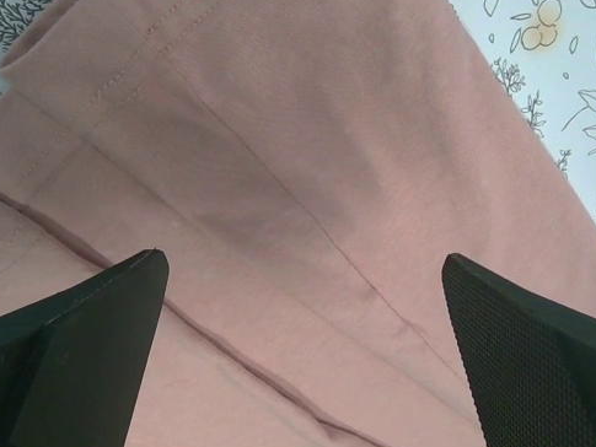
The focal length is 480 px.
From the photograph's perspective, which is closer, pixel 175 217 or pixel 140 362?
pixel 140 362

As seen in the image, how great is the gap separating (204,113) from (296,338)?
111 millimetres

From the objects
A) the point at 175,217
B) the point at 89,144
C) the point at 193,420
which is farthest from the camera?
the point at 193,420

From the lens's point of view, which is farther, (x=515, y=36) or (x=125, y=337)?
(x=515, y=36)

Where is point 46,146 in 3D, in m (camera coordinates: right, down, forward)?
(-0.080, -0.024, 0.153)

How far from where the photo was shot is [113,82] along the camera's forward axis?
14.6 centimetres

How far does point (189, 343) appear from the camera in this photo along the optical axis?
0.683 ft

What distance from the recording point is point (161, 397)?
0.223 m

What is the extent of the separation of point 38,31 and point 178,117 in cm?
4.6

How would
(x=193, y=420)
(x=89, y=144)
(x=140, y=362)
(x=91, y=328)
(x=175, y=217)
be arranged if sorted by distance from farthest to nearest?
(x=193, y=420)
(x=175, y=217)
(x=89, y=144)
(x=140, y=362)
(x=91, y=328)

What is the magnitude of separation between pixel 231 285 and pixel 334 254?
0.044 meters

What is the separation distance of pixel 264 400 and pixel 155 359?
0.197 feet

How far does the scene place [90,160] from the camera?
0.158 meters

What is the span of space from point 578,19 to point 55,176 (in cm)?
18.6

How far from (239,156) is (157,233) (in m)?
0.042

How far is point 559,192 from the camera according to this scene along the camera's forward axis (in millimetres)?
202

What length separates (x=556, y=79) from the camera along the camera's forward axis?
17.3 centimetres

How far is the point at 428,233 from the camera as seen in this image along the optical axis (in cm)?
20.1

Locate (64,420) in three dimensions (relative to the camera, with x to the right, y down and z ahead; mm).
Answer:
(-44, 37, 92)

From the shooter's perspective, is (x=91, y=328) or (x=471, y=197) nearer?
(x=91, y=328)

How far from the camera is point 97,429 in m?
0.106

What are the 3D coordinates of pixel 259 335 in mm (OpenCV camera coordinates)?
(-17, 49, 214)

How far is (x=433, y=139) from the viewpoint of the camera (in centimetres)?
17.7
